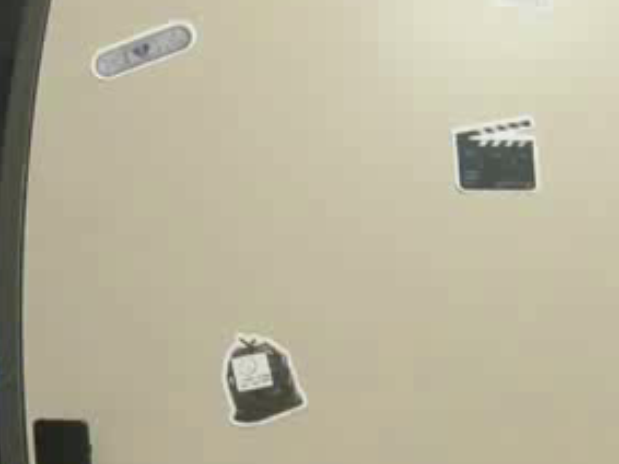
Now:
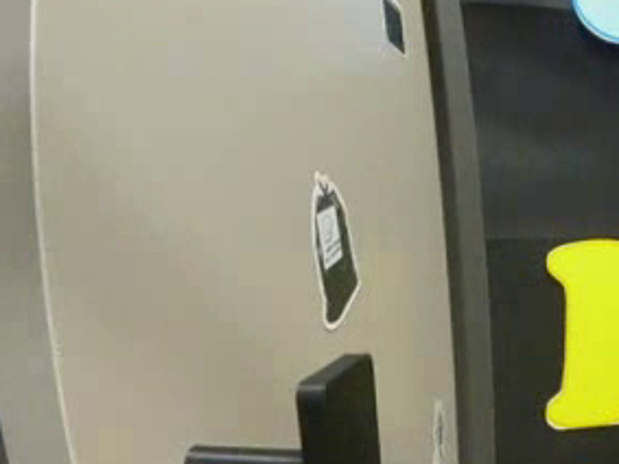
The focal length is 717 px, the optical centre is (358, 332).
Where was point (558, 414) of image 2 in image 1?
out of view
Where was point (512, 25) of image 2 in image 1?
hidden
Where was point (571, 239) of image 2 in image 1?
hidden
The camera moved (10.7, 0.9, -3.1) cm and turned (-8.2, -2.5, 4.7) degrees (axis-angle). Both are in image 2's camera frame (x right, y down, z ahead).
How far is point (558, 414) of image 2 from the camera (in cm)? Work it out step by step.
Match in image 1: out of view, so can't triangulate
Depth by eye: about 103.7 cm
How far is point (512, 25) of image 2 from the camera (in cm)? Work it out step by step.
Match in image 1: hidden, so can't triangulate
Depth by eye: about 95.0 cm
